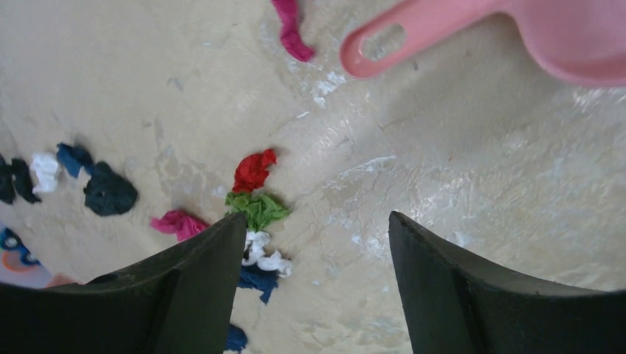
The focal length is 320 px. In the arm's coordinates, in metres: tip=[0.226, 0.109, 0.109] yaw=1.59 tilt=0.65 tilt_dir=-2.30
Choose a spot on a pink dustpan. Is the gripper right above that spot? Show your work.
Pink dustpan: at (572, 29)
Spot straight below the gripper: (385, 169)
Offset right in the image: about 0.090 m
Offset up in the image: about 0.090 m
Image right, in the arm's axes = (cos(yaw), sin(yaw)) = (cos(1.59), sin(1.59)) = (-0.019, 1.000)
Image up, in the arm's axes = (-sin(yaw), cos(yaw)) = (-1.000, -0.019)
Move = offset right * image right + offset up * image up = 0.090 * (-0.019, 1.000) + 0.090 * (-1.000, -0.019) = (-0.092, 0.088) m
New position = tip + move = (0.226, 0.109) + (-0.092, 0.088) = (0.134, 0.197) m
Length of the move = sqrt((-0.092)^2 + 0.088^2) = 0.127 m
Lined up (within 0.02 m)? 0.127 >= 0.02, so no
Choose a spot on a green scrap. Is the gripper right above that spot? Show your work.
Green scrap: at (263, 210)
Spot straight below the gripper: (385, 169)
Offset right in the image: about -0.109 m
Offset up in the image: about -0.057 m
Image right, in the arm's axes = (cos(yaw), sin(yaw)) = (cos(1.59), sin(1.59)) = (-0.019, 1.000)
Image up, in the arm's axes = (-sin(yaw), cos(yaw)) = (-1.000, -0.019)
Move = offset right * image right + offset up * image up = -0.109 * (-0.019, 1.000) + (-0.057) * (-1.000, -0.019) = (0.059, -0.108) m
New position = tip + move = (0.226, 0.109) + (0.059, -0.108) = (0.285, 0.001) m
Length of the move = sqrt(0.059^2 + (-0.108)^2) = 0.123 m
Lined up (within 0.02 m)? 0.123 >= 0.02, so no
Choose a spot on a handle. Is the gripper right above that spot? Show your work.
Handle: at (431, 18)
Spot straight below the gripper: (385, 169)
Offset right in the image: about 0.026 m
Offset up in the image: about 0.096 m
Image right, in the arm's axes = (cos(yaw), sin(yaw)) = (cos(1.59), sin(1.59)) = (-0.019, 1.000)
Image up, in the arm's axes = (-sin(yaw), cos(yaw)) = (-1.000, -0.019)
Move = offset right * image right + offset up * image up = 0.026 * (-0.019, 1.000) + 0.096 * (-1.000, -0.019) = (-0.096, 0.024) m
New position = tip + move = (0.226, 0.109) + (-0.096, 0.024) = (0.130, 0.133) m
Length of the move = sqrt((-0.096)^2 + 0.024^2) = 0.099 m
Lined up (within 0.02 m)? 0.099 >= 0.02, so no
